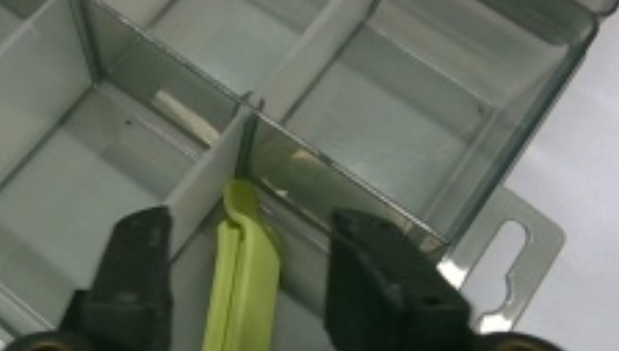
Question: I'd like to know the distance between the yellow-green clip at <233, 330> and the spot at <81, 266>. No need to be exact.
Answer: 4 centimeters

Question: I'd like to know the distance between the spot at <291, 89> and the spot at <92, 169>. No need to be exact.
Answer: 6 centimeters

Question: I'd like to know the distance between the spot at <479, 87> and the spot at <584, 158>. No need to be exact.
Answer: 3 centimeters

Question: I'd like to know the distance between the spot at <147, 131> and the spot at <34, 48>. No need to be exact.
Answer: 4 centimeters

